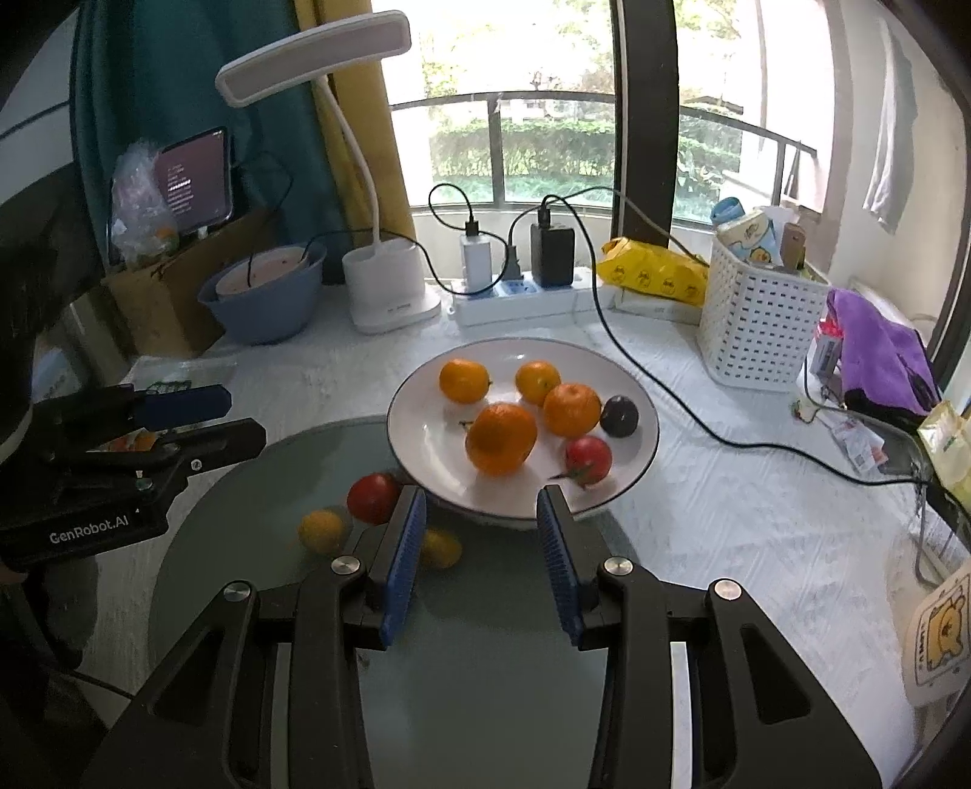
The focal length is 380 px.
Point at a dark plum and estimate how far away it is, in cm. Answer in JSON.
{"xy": [619, 416], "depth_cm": 23.3}
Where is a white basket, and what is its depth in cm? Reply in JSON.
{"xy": [758, 322], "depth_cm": 23.9}
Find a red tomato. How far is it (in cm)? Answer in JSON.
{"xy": [373, 498], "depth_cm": 20.1}
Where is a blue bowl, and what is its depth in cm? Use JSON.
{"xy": [261, 298], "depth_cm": 32.7}
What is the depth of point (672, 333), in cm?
35.5
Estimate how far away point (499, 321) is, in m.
0.395
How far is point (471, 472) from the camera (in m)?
0.233
